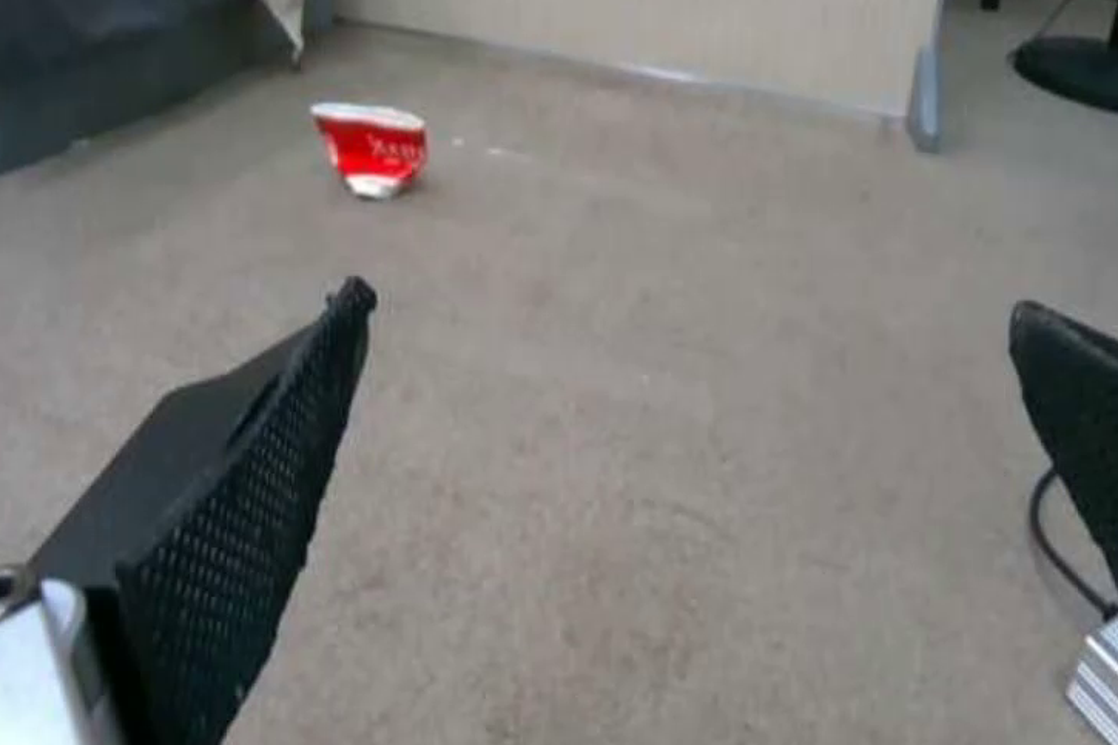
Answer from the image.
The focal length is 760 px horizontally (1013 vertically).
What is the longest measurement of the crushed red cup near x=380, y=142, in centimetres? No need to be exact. Estimated 13 centimetres.
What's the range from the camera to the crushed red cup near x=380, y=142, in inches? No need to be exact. 38 inches, roughly.
